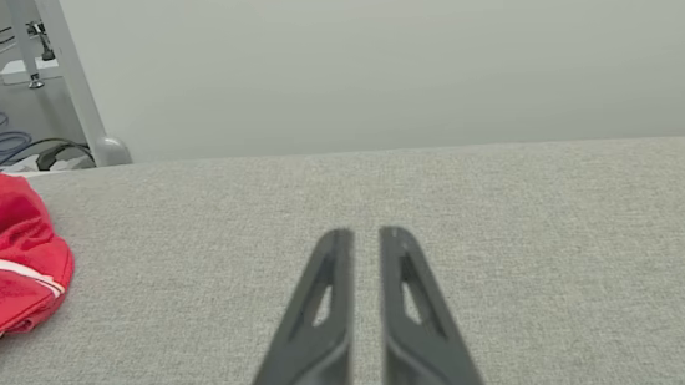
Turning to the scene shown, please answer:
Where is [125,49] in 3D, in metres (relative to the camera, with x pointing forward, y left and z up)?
(0.686, 0.244, 0.162)

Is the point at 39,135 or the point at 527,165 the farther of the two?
the point at 39,135

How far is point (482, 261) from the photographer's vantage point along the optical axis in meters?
0.33

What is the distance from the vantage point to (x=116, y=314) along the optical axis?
32.7 centimetres

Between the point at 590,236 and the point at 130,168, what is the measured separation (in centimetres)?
34.2

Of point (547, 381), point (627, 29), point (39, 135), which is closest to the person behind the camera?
point (547, 381)

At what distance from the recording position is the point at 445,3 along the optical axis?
0.61 metres

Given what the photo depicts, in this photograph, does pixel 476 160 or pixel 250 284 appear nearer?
pixel 250 284

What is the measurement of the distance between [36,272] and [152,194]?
0.353 ft

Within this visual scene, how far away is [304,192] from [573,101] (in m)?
0.38

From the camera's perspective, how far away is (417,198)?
0.39 m

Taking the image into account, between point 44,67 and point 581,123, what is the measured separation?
1.37 m

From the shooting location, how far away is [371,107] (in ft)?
2.27

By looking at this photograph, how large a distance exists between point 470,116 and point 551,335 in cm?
42.8

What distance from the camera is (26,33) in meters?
1.53

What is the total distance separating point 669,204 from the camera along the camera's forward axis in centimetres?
36.5

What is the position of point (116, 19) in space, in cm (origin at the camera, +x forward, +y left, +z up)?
(66.7, 24.7, 19.0)

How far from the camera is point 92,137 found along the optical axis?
29.89 inches

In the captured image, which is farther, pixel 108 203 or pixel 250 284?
pixel 108 203

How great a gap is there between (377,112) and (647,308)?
441 millimetres

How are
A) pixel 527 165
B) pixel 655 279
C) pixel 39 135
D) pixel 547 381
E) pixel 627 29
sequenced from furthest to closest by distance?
pixel 39 135 → pixel 627 29 → pixel 527 165 → pixel 655 279 → pixel 547 381

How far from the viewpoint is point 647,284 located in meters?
0.31

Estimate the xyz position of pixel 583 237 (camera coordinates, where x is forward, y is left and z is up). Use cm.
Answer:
(34.5, -13.6, -2.5)
